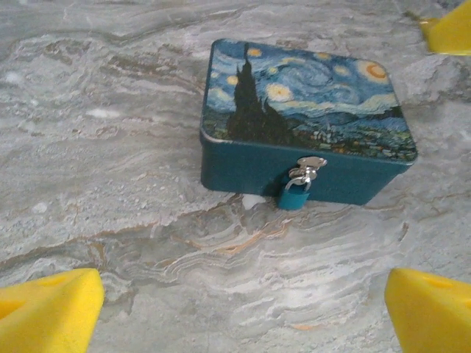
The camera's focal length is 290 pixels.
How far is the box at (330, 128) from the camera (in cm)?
23.5
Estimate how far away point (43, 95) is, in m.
0.302
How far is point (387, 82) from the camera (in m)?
0.274
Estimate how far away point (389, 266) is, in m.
0.253
